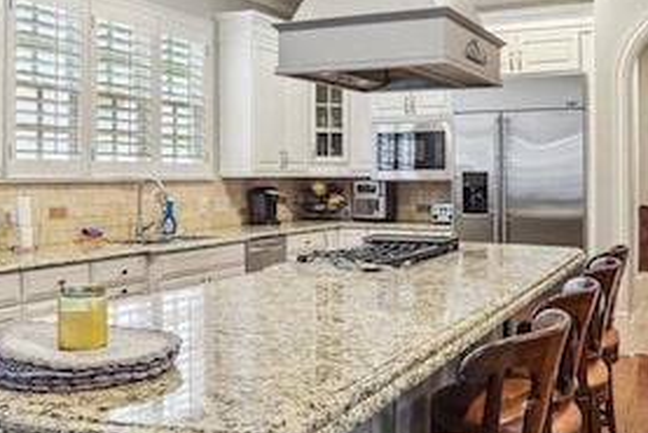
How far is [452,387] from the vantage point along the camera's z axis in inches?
85.1

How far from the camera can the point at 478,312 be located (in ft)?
6.56

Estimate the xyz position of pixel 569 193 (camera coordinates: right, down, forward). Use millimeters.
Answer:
(1738, -170, 5245)

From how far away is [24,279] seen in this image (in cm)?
351

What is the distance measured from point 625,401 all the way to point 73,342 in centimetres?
355

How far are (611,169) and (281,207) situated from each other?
2.67 meters

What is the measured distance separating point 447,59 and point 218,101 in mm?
3104

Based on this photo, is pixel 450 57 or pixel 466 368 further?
pixel 450 57

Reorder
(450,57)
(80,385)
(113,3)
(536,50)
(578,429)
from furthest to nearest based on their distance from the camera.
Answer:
1. (536,50)
2. (113,3)
3. (450,57)
4. (578,429)
5. (80,385)

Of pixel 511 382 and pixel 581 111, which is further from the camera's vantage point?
pixel 581 111

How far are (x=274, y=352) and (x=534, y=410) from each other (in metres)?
0.59

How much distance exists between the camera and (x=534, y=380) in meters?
1.62

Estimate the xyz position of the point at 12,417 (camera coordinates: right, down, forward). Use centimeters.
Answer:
(-49, 31, 122)

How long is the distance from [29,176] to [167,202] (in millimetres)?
1015

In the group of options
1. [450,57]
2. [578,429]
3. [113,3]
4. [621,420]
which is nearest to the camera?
[578,429]

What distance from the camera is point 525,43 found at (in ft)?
18.0

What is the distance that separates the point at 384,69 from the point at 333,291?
971 millimetres

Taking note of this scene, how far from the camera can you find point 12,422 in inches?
47.6

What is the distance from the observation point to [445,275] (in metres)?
2.74

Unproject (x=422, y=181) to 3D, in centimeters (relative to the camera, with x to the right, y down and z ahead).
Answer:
(83, -30, 630)

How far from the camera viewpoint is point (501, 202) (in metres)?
5.48

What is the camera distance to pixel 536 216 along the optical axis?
5.35 metres
